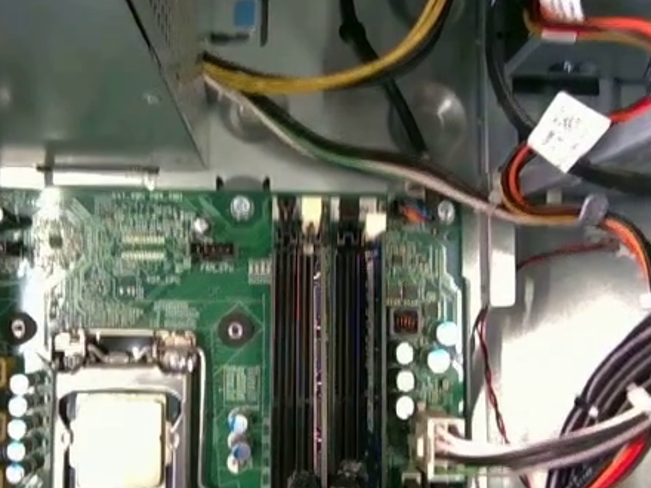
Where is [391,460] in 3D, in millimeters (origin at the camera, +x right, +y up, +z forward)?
(22, -73, 197)

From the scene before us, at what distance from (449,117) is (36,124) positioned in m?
0.146

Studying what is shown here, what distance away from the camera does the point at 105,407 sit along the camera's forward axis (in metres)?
0.190

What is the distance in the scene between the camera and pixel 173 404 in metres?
0.194

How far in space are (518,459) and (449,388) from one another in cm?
4.2

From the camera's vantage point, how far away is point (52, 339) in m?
0.195

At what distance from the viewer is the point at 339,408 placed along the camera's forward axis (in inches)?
7.78

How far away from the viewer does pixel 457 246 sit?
215mm

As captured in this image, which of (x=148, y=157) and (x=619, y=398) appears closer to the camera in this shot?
(x=619, y=398)

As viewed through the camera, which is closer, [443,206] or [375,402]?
[375,402]

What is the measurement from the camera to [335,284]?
7.92 inches

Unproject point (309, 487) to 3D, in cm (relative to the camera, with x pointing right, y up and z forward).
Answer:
(-0.4, -5.9, 13.9)

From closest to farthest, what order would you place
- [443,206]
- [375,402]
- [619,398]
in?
[619,398], [375,402], [443,206]

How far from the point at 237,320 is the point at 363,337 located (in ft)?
0.144

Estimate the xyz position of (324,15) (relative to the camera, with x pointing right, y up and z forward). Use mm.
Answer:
(-1, 88, 231)

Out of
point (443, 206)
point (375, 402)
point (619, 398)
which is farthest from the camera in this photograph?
point (443, 206)

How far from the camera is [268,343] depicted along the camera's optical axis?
0.666 ft

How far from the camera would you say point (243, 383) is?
0.201m

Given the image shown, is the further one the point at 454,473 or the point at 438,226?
the point at 438,226

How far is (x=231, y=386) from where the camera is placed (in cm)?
20.0

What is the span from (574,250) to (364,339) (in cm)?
9.5

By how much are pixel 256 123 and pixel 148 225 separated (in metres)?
0.056
